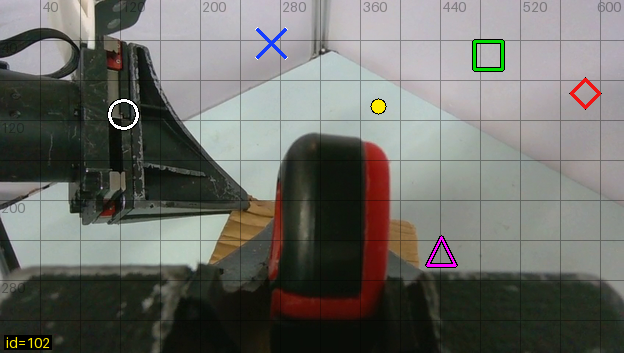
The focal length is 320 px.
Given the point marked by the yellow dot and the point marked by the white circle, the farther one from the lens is the point marked by the yellow dot.
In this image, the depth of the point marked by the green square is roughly 54cm.
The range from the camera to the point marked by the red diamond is 47cm.
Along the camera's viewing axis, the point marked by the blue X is 72cm out.
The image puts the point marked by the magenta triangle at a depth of 44cm.
